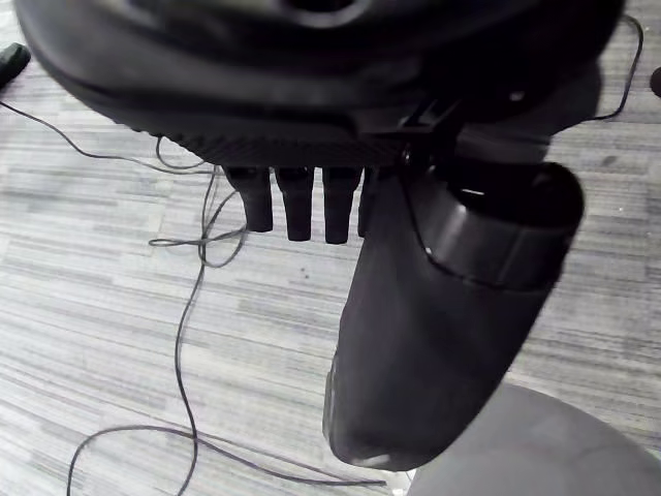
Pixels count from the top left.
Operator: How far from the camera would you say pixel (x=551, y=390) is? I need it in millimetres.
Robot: 516 millimetres
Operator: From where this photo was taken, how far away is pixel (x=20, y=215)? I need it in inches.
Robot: 34.6 inches
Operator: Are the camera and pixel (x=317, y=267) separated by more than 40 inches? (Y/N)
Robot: N
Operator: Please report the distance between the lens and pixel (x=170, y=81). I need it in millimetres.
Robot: 44 millimetres
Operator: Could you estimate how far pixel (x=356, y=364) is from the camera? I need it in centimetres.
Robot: 8.8 centimetres
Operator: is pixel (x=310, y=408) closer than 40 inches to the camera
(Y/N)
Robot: Y
